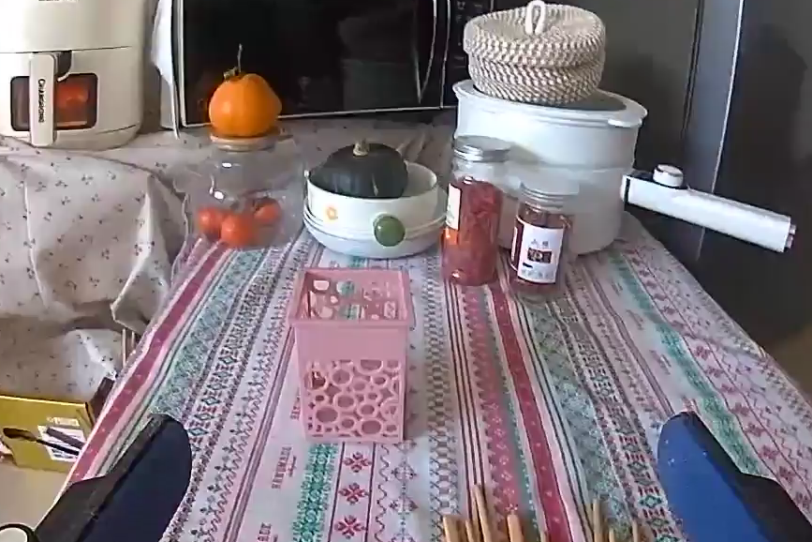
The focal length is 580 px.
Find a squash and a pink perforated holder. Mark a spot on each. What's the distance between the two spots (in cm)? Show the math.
Squash: at (362, 171), depth ≈ 65.3 cm
Pink perforated holder: at (352, 391), depth ≈ 37.8 cm
Difference in the image plane ≈ 19.1 cm
Depth difference = 65.3 - 37.8 = 27.5 cm
Straight-line distance = √(difference in the image plane² + depth difference²) = √(19.1² + 27.5²) = 33.5 cm
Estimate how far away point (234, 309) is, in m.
0.54
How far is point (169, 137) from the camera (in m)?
0.77
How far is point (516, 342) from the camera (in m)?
0.53
